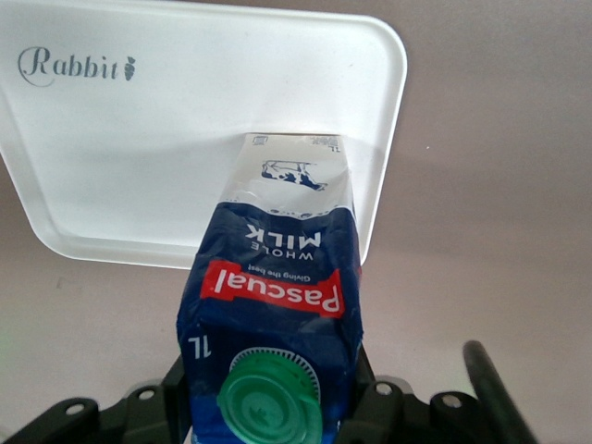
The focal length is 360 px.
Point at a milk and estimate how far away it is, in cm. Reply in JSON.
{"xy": [273, 306], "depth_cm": 11.0}
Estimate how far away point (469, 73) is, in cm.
25.0
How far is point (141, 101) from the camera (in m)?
0.266
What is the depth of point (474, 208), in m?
0.309
